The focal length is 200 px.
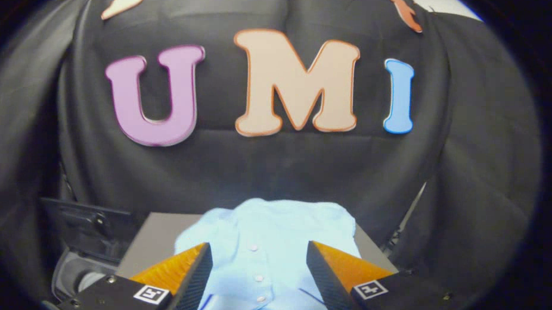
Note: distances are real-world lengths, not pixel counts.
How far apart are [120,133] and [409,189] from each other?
1.088m

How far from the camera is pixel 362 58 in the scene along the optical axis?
0.471 meters

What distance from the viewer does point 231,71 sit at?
0.435 metres

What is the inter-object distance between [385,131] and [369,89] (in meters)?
0.168

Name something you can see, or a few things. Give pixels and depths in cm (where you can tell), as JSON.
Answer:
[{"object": "pale blue buttoned shirt", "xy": [262, 242]}, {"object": "dark machine", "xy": [81, 254]}, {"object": "grey counter", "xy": [155, 236], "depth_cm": 24.3}]

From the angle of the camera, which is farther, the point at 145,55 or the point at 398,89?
the point at 398,89

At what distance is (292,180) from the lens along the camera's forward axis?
1.866 ft

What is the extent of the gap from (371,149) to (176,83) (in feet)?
2.010

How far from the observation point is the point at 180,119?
0.463m

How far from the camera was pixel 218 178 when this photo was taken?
0.534m

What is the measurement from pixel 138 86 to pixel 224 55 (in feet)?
0.849

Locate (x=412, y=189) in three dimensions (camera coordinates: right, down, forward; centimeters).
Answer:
(59.6, 15.9, 68.6)

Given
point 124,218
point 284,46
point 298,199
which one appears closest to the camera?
point 124,218

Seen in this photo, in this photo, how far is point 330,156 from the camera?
562mm

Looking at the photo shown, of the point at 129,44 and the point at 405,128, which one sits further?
the point at 405,128

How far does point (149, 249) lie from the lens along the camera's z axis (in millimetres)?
211

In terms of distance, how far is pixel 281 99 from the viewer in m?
0.476

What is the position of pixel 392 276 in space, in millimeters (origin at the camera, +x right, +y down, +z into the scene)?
(63, 70, 68)
